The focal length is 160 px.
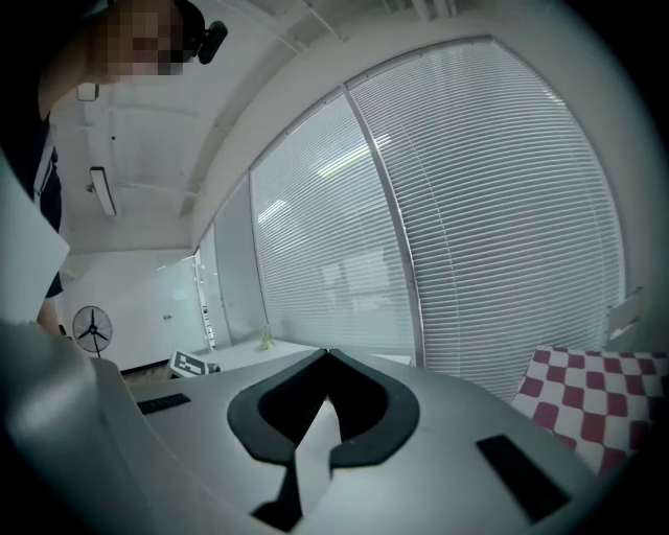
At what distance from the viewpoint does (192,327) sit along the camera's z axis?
89.30 inches

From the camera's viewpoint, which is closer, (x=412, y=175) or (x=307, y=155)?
(x=412, y=175)

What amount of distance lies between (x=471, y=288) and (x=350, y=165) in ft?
2.35

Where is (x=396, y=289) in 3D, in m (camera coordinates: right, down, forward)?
(0.251, 0.088, 0.614)

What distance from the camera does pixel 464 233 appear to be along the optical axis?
457 mm

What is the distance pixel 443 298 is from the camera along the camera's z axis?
521mm

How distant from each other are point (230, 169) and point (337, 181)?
4.606 feet

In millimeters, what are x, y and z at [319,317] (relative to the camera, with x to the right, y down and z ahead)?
(-86, 269, 847)

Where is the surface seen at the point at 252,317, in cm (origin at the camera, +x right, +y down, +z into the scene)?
(-72.5, 42.9, 126.6)

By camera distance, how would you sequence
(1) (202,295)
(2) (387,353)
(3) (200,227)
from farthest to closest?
(1) (202,295)
(3) (200,227)
(2) (387,353)

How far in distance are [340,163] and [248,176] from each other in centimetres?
90.8

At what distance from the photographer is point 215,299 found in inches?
71.95

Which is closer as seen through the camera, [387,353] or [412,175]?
[412,175]

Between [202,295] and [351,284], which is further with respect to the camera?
[202,295]

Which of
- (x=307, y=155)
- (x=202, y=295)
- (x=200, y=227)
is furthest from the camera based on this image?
(x=202, y=295)

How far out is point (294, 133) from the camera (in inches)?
31.98

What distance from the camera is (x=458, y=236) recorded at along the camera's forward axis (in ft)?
1.54

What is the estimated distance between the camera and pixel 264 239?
3.419ft

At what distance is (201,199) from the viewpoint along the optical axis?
1.99 metres

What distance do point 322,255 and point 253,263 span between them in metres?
0.68

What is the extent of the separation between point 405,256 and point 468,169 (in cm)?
41.0

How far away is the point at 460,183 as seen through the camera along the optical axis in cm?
43.6

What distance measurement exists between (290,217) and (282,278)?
14.91 inches
